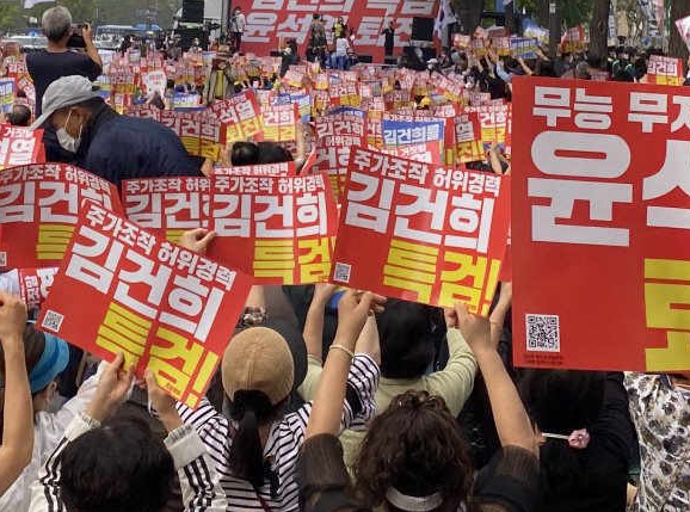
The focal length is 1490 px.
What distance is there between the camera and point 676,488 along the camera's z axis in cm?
566

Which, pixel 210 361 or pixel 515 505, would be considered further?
pixel 210 361

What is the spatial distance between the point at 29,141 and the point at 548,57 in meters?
16.5

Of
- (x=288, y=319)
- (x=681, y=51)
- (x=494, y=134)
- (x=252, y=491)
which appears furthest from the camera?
(x=681, y=51)

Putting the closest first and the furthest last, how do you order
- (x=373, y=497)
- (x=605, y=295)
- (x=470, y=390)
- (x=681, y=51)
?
(x=605, y=295) → (x=373, y=497) → (x=470, y=390) → (x=681, y=51)

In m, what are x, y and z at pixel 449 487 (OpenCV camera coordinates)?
(0.25, 0.55, 3.58)

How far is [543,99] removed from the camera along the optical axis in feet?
9.17

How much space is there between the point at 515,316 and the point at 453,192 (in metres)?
2.72

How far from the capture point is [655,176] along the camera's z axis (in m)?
2.74

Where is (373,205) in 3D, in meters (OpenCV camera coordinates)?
(0.10, -0.18, 5.41)

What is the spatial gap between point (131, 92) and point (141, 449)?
1545 cm

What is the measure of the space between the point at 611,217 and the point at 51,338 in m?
3.11

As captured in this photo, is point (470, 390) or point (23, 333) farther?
point (470, 390)

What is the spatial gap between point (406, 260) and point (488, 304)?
0.51 meters

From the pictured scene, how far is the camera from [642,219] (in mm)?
2727

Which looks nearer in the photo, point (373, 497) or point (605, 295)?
point (605, 295)

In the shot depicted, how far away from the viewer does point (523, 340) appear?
271 centimetres

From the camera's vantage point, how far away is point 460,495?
3.62m

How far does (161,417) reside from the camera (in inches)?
178

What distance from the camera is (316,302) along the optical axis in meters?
5.55

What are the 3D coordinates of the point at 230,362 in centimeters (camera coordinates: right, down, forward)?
(-35, 33, 461)

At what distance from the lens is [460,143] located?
509 inches

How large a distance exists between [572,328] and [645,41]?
70101 mm
